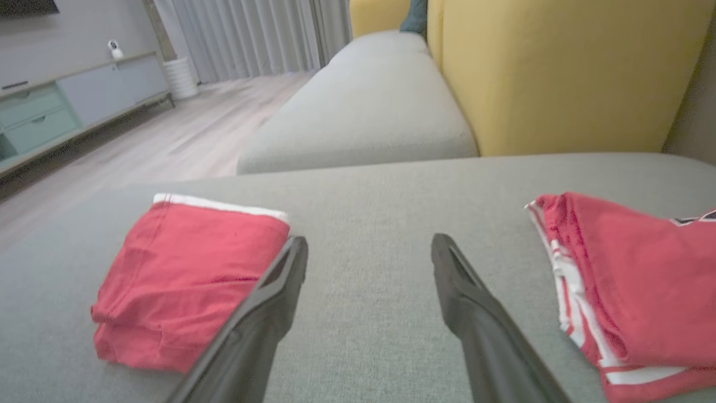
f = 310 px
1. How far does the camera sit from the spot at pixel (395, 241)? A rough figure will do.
Approx. 0.31 m.
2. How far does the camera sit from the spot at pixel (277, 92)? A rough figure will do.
Approx. 2.91 m.
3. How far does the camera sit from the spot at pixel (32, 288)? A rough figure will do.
Approx. 0.35 m.
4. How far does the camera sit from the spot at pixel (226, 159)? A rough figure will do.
Approx. 1.66 m.
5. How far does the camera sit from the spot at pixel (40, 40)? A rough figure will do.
Approx. 2.20 m.
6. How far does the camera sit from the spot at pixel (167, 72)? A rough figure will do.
Approx. 2.98 m.
